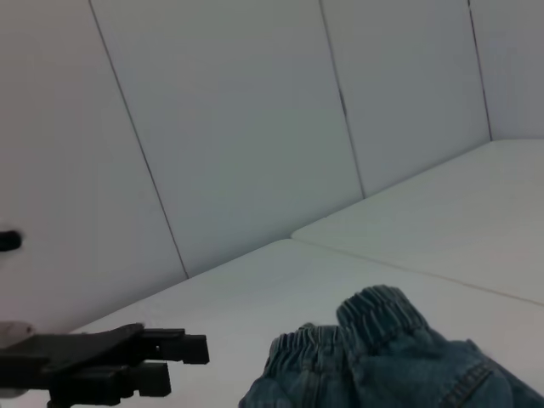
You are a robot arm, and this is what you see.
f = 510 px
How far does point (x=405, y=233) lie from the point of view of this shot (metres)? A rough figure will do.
0.80 metres
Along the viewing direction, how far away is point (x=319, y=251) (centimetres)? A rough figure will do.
83 centimetres
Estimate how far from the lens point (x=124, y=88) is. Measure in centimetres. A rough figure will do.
80 centimetres
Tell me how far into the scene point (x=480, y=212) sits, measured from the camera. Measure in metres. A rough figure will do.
0.80 metres
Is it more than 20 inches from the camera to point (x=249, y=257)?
Yep
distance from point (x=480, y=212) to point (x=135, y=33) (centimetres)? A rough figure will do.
60 centimetres
